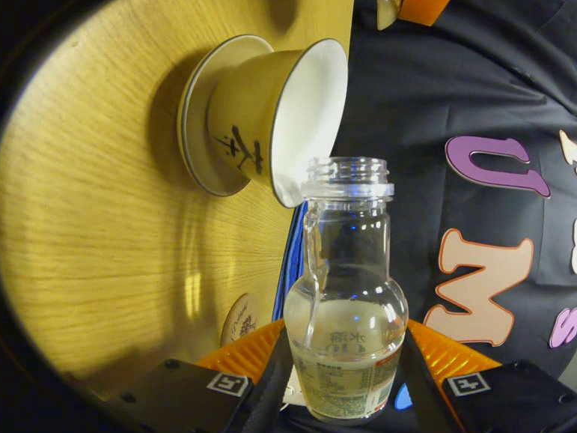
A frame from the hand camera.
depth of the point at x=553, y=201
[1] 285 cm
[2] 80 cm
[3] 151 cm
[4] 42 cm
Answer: 4
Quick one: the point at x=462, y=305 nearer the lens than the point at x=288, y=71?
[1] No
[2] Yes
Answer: 1
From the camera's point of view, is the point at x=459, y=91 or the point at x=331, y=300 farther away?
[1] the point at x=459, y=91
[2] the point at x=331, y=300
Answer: 1
